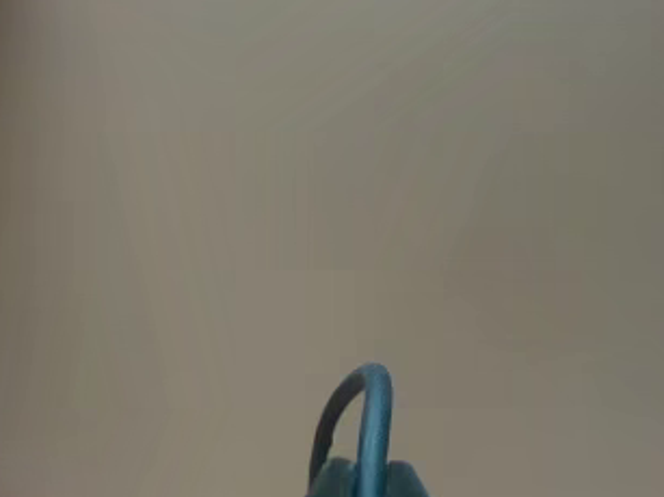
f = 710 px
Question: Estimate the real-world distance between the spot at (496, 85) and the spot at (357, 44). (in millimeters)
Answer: 106 mm

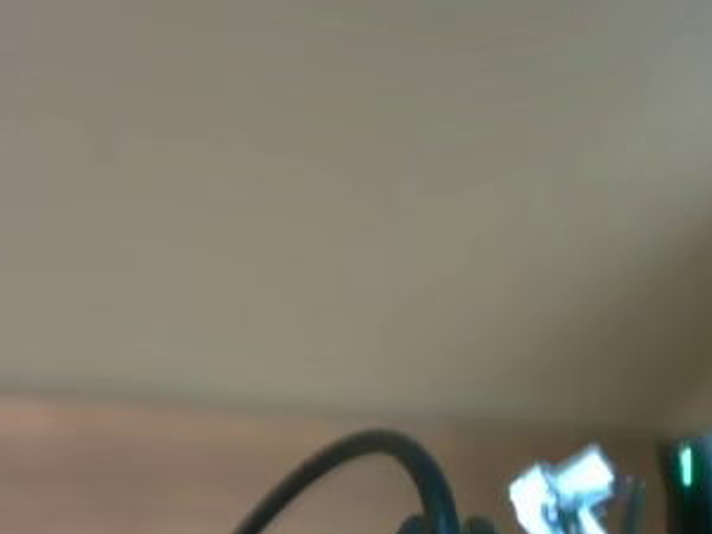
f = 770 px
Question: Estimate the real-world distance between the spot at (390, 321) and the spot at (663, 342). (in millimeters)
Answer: 423 mm

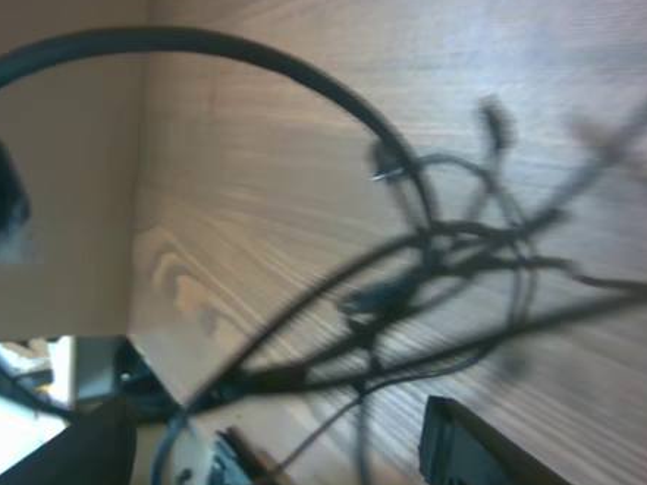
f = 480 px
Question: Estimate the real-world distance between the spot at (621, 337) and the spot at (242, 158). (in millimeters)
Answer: 390 mm

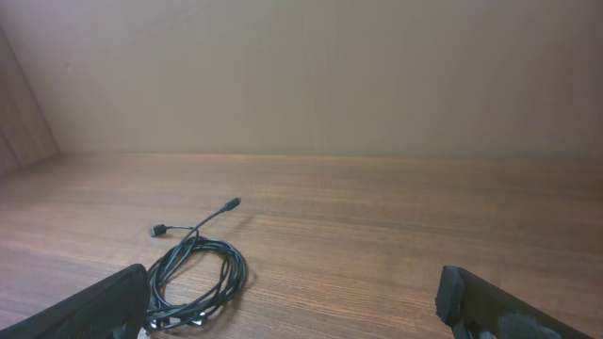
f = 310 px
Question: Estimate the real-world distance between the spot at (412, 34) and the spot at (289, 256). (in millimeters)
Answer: 417 mm

